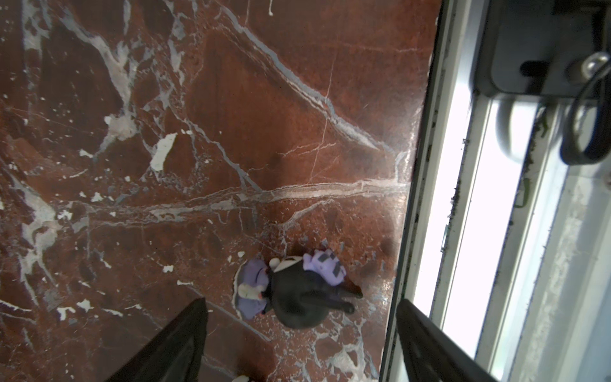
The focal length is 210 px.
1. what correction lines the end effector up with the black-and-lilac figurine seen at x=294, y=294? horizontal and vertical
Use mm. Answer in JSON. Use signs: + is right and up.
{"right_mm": -4, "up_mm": 3}
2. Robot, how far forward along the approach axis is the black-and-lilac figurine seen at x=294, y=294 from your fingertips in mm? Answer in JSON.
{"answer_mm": 7}
